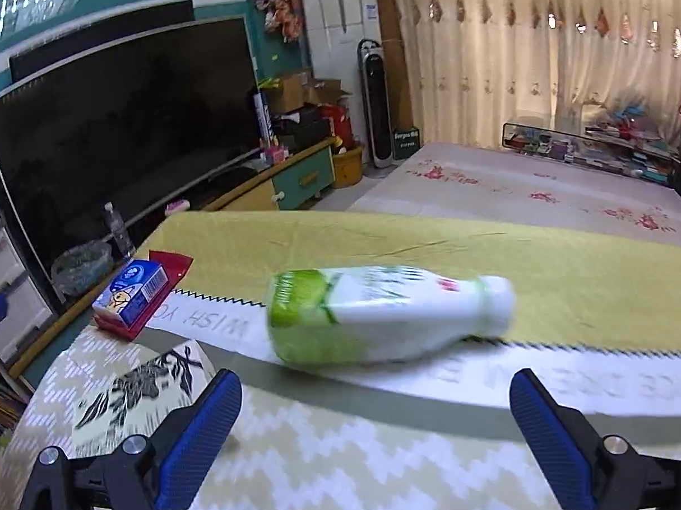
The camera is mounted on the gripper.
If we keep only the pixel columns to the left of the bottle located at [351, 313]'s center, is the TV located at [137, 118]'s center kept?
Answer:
yes
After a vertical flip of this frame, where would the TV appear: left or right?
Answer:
left
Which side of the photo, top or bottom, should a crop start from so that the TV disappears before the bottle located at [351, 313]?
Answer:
top
